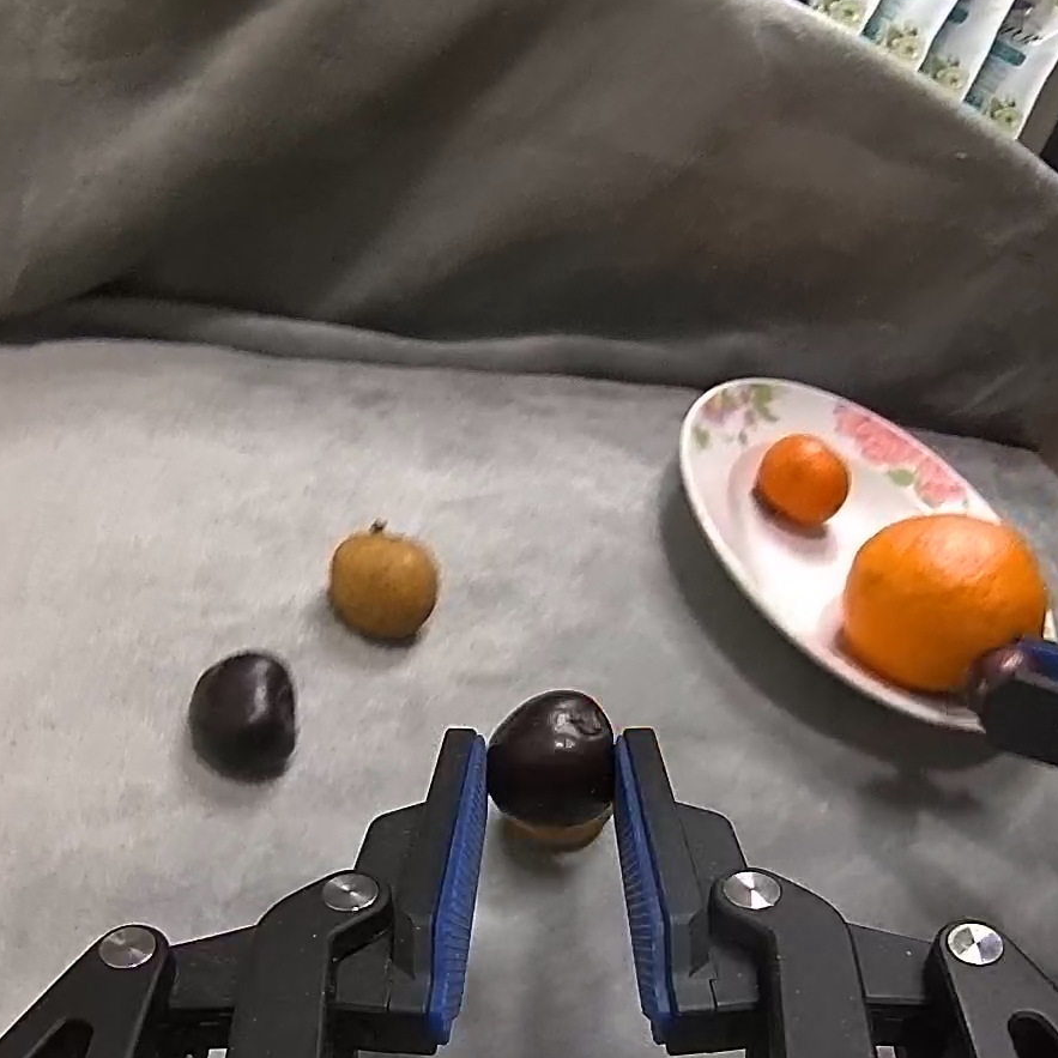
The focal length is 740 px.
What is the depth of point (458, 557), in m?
0.222
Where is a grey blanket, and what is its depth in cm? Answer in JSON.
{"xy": [261, 60], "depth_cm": 18.4}
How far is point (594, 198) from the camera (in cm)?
26.5
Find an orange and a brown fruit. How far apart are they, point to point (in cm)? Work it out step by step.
Orange: at (800, 476), depth ≈ 26.9 cm
Brown fruit: at (381, 573), depth ≈ 18.3 cm
Difference in the image plane ≈ 14.3 cm
Depth difference = 26.9 - 18.3 = 8.6 cm
Total distance = sqrt(difference in the image plane^2 + depth difference^2) = sqrt(14.3^2 + 8.6^2) = 16.7 cm
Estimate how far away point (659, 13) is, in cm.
21.6
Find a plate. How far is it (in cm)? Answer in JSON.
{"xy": [793, 573], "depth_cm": 26.7}
